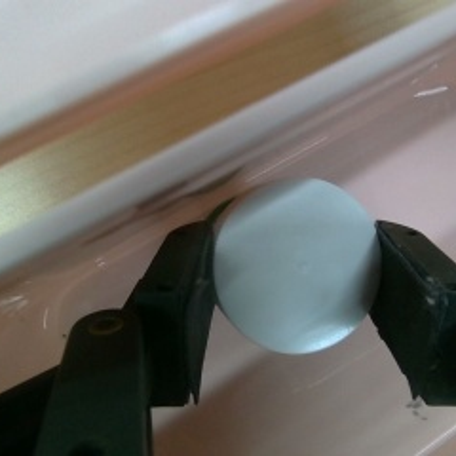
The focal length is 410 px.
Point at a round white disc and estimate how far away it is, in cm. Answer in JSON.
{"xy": [297, 266], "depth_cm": 9.3}
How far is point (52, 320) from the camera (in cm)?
15.6
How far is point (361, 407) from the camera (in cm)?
17.8
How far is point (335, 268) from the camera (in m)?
0.094
